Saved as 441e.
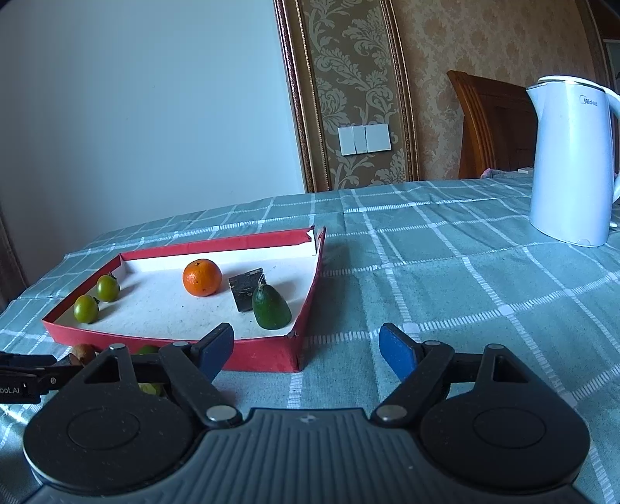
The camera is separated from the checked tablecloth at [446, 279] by 26.3 centimetres.
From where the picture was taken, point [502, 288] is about 23.0 centimetres away.
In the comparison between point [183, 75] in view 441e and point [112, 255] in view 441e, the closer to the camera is point [112, 255] in view 441e.
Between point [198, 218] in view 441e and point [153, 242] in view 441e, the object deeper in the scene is point [198, 218] in view 441e.
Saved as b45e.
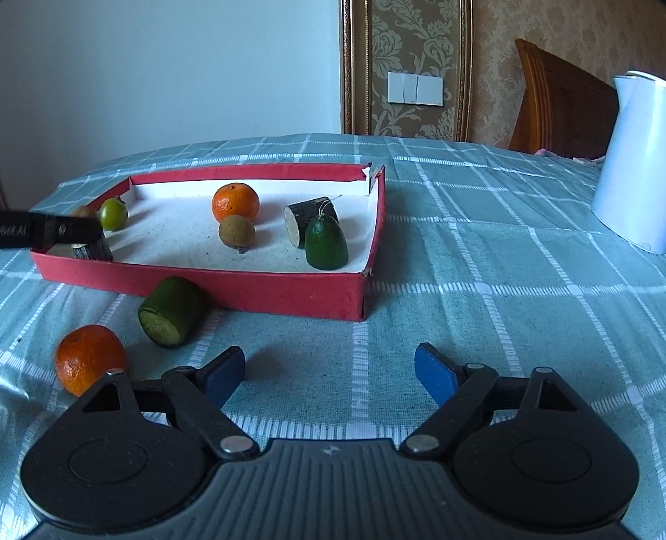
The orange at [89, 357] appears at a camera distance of 11.8 centimetres.
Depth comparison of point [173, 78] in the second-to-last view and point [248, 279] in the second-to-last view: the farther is point [173, 78] in the second-to-last view.
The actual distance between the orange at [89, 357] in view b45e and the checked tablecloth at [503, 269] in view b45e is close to 28.0 centimetres.
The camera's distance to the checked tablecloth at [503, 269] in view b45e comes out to 22.5 centimetres.
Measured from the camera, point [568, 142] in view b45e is 85.3 centimetres away.
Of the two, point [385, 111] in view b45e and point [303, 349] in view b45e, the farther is point [385, 111] in view b45e.
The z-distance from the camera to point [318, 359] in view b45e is 15.9 centimetres.
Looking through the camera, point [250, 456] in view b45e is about 5.3 centimetres away.
